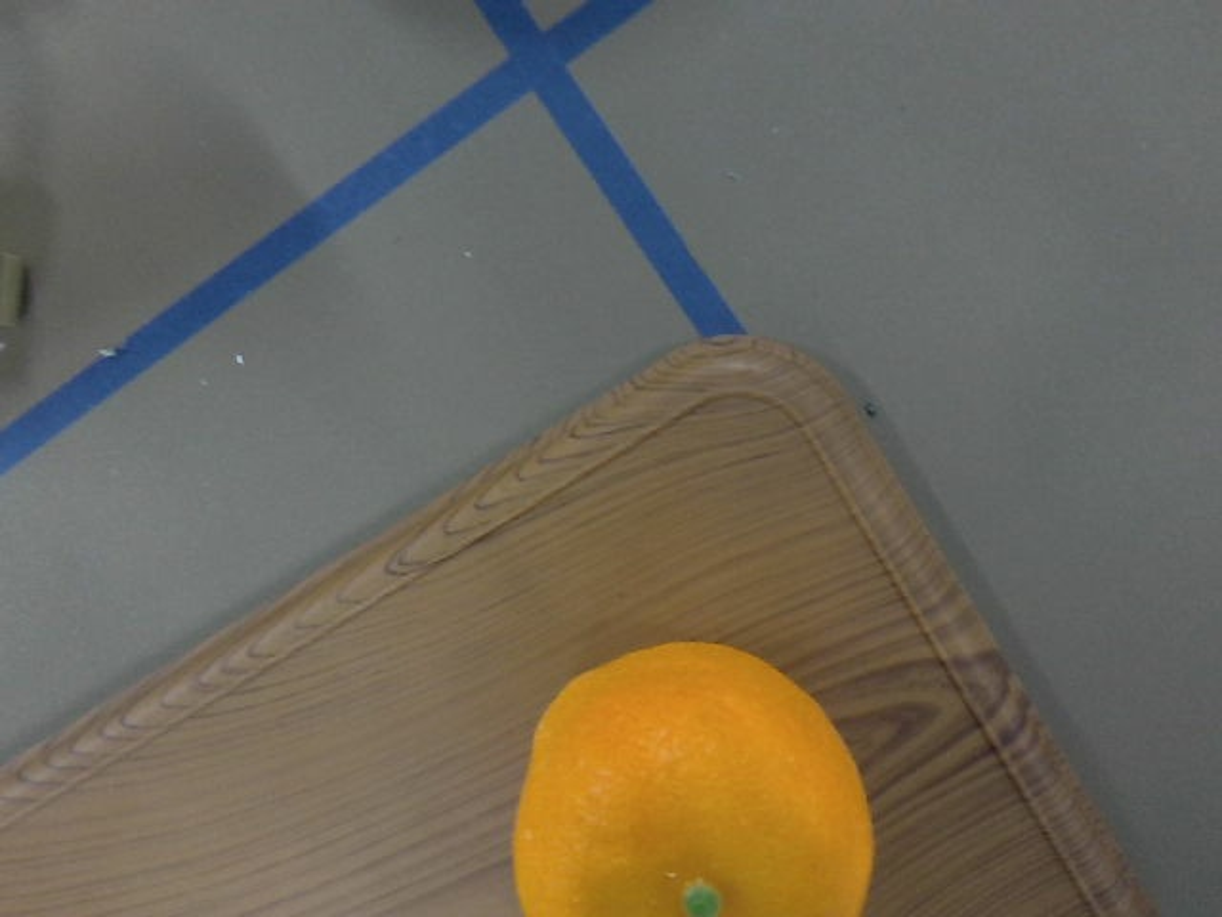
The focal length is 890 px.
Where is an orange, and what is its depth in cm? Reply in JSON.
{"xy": [694, 784], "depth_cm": 16.1}
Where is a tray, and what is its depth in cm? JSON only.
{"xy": [325, 763], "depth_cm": 22.1}
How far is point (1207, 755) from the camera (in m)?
0.22
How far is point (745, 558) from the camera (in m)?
0.21
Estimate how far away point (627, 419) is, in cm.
21.4
